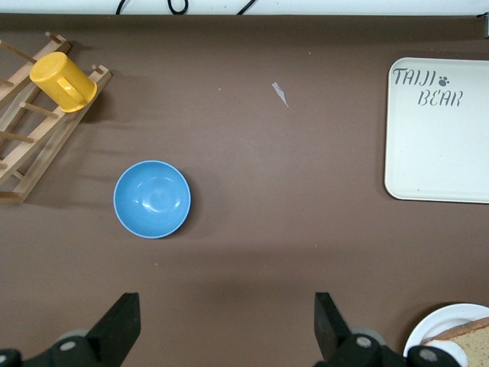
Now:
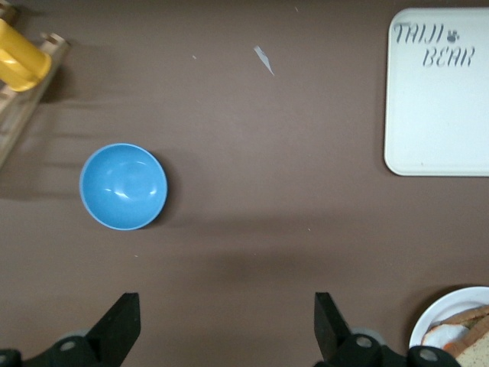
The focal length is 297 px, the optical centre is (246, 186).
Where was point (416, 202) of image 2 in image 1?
[412, 224]
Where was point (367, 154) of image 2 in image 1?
[369, 180]
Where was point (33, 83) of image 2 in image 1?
[81, 106]
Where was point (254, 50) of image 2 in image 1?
[271, 85]
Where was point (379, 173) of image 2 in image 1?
[379, 196]
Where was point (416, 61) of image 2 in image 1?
[412, 100]
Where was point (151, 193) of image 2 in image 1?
[175, 207]
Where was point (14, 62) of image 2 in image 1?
[71, 88]
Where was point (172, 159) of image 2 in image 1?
[195, 176]
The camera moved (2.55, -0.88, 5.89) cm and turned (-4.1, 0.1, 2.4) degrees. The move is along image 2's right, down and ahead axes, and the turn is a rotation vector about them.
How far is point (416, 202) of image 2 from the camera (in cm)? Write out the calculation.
Match in image 1: (412, 224)
Lens distortion: small
Corrected for the turn = (412, 224) rotated by (4.1, -0.1, -2.4) degrees = (411, 196)
Disparity in y = 196 - 202 = -6 px, too small to triangulate
Estimated depth ~ 49.5 cm
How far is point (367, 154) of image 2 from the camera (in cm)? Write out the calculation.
Match in image 1: (369, 180)
Lens distortion: small
Corrected for the turn = (369, 180) rotated by (4.1, -0.1, -2.4) degrees = (368, 154)
Disparity in x = 368 - 367 = 1 px, too small to triangulate
Estimated depth ~ 49.2 cm
